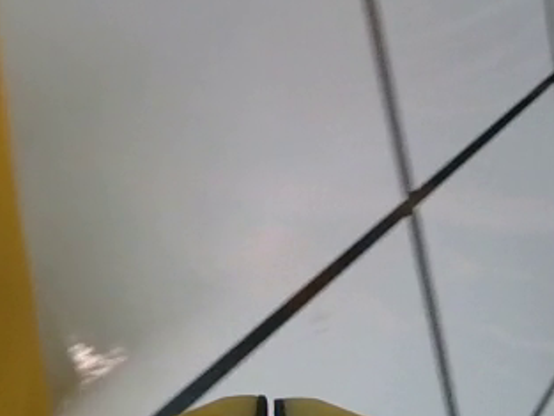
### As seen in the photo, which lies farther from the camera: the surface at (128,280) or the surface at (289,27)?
surface at (289,27)

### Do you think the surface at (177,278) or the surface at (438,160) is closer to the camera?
surface at (177,278)

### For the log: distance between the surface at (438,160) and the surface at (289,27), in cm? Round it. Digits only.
6

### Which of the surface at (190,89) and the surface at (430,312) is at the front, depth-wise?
surface at (190,89)

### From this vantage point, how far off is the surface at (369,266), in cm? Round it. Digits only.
16

